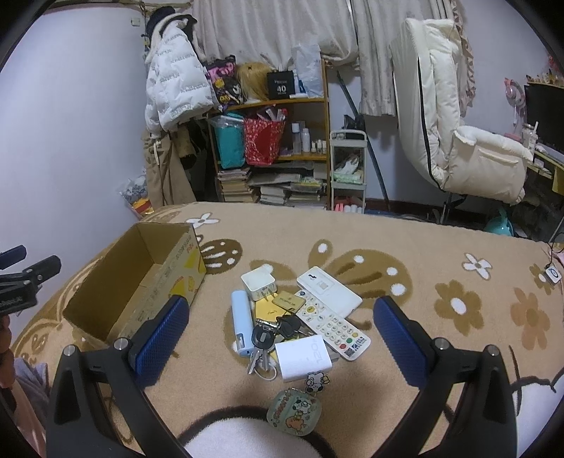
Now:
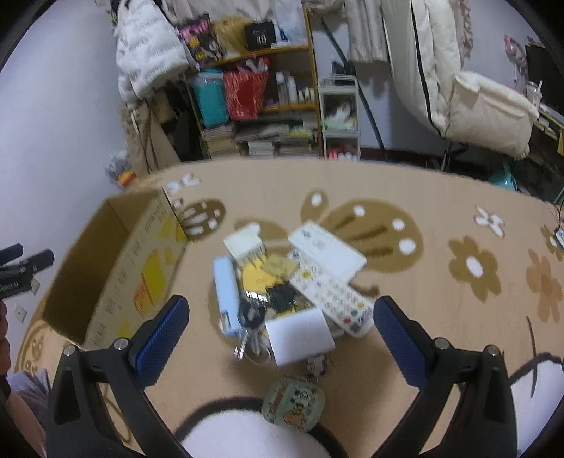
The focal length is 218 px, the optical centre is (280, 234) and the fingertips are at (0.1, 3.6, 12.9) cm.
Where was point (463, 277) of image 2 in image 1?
[447, 314]
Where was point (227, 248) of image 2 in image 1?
[244, 282]
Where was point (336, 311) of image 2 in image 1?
[334, 339]
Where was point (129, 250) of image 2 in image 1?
[162, 272]
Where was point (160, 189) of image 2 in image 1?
[190, 225]
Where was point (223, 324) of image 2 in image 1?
[237, 344]
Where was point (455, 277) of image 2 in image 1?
[439, 314]
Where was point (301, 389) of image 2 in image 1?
[302, 399]
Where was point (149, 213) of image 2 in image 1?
[181, 244]
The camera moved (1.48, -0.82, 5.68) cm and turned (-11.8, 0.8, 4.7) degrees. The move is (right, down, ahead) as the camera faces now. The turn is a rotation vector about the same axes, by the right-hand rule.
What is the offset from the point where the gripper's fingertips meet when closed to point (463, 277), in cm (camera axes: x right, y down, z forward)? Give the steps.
Match in image 1: (447, 314)
Lens distortion: too large to triangulate
Depth ≈ 21.7 cm
Right of the camera ≈ 25.3 cm
Down from the camera ≈ 5.9 cm
Offset = (right, down, depth) - fingertips = (25.3, 5.9, 21.7) - (0.1, 3.6, 12.9) = (25.2, 2.3, 8.8) cm
Between the fingers? no
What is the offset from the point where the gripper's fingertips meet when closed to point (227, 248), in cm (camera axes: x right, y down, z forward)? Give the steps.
Match in image 1: (244, 282)
Lens distortion: small
Without the rotation = (244, 282) rotated by (11.8, -0.8, -4.7) degrees = (244, 239)
Disparity in x = 244 - 227 = 17 px
Pixels from centre = 244 - 280 = -36 px
Depth = (focal length × move right - pixels from centre × move ahead) / disparity = (218 × 1.48 - (-36) × 5.68) / 17 = (322.64 - (-204.48)) / 17 = 527.12 / 17 = 31.0 cm
Right of the camera ≈ -7.8 cm
Down from the camera ≈ 2.0 cm
Offset = (right, down, depth) - fingertips = (-7.8, 2.0, 31.0) - (0.1, 3.6, 12.9) = (-7.9, -1.6, 18.1) cm
Between the fingers? no
